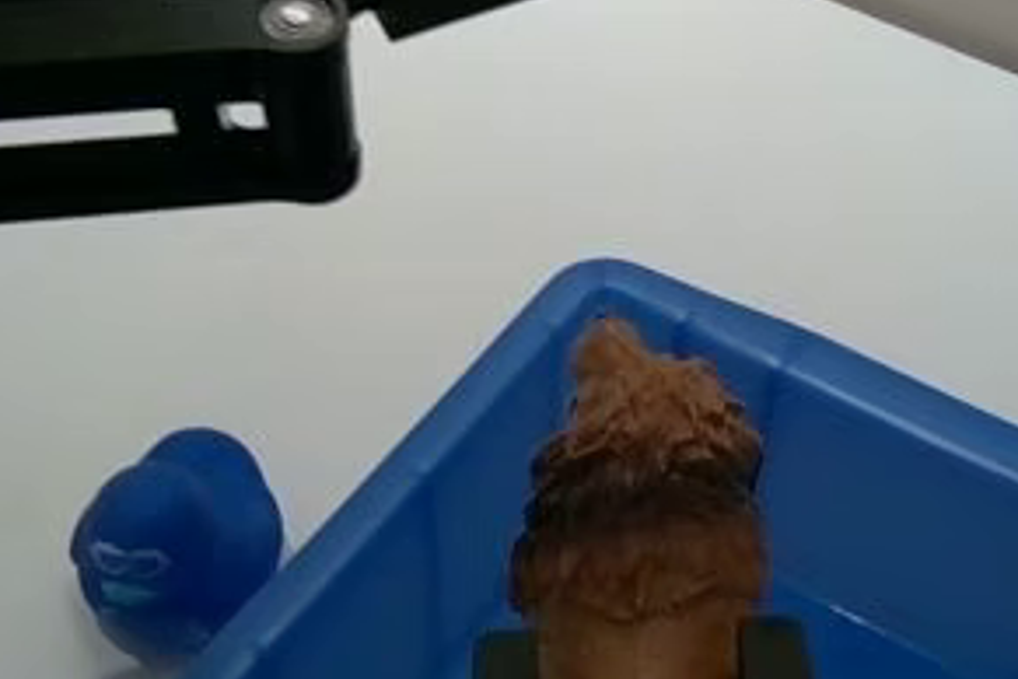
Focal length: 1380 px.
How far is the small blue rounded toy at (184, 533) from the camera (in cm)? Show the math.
Real size ≈ 4.7 cm
Opposite edges: (99, 619), (255, 463)
Size in the image = √((255 − 99)² + (619 − 463)²) = 221 px
Distance = focal length × real size / size in the image = 1380 × 4.7 / 221 = 29.3 cm
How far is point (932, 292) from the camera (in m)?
0.41
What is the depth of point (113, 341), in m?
0.38
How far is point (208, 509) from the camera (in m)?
0.30
